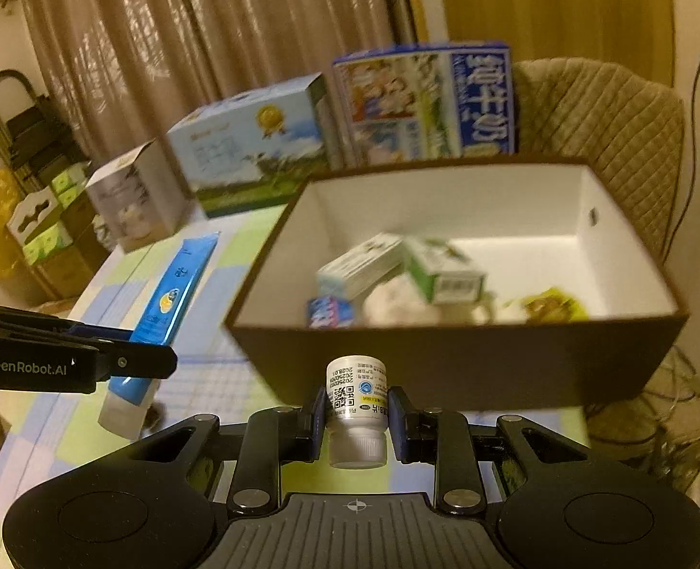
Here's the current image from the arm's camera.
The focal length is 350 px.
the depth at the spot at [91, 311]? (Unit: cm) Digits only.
55.2
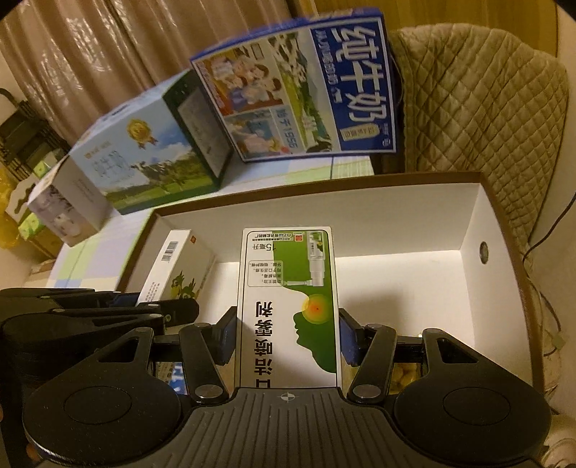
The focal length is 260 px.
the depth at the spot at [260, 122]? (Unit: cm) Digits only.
39.6
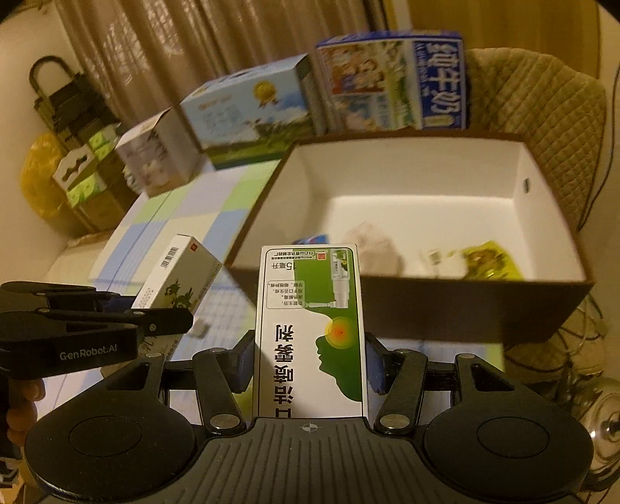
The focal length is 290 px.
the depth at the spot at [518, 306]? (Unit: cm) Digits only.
19.7
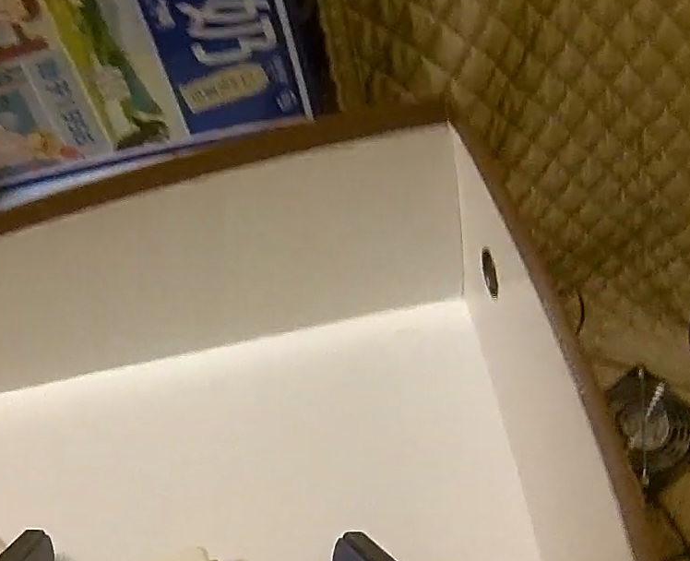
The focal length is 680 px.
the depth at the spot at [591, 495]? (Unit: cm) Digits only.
17.9
